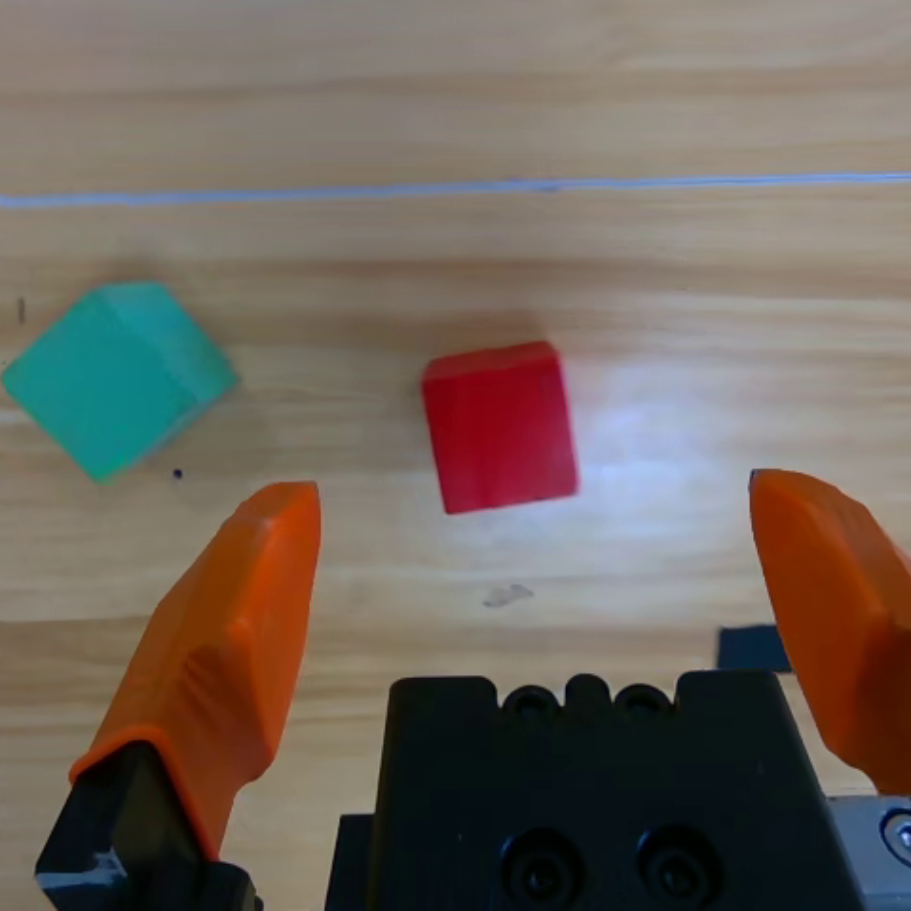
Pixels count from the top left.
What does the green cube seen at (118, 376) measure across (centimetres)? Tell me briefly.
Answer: My estimate is 5.4 cm.
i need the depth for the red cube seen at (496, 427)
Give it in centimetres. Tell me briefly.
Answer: It's about 21.1 cm away.
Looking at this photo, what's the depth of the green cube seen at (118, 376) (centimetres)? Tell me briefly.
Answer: 20.5 cm.
